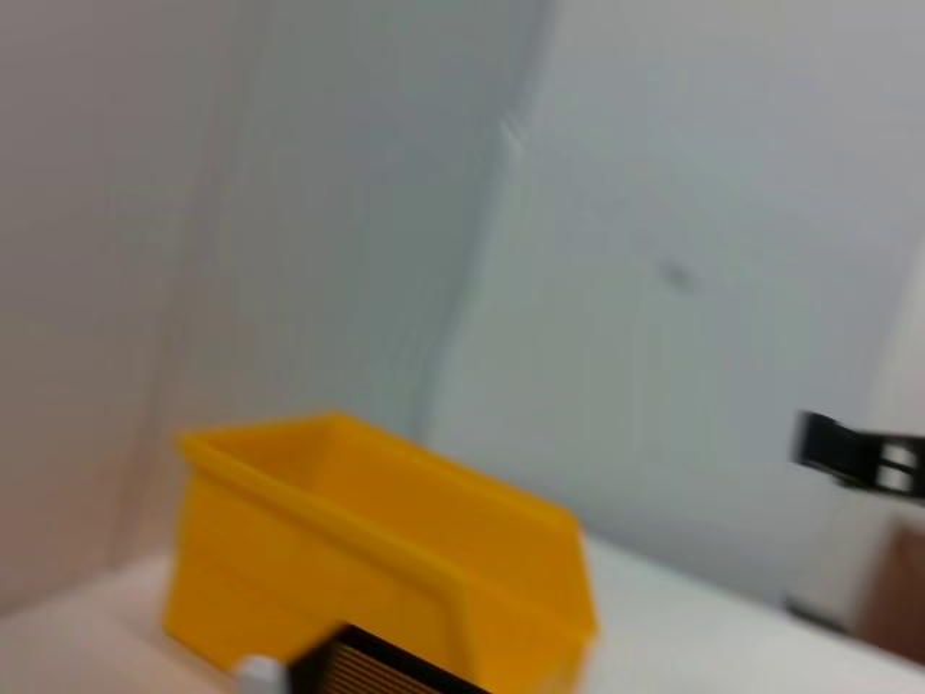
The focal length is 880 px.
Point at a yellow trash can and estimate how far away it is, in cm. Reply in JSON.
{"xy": [323, 524], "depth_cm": 44.9}
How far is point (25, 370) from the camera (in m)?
0.426
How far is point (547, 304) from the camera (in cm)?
89.9
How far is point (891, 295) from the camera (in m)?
0.805
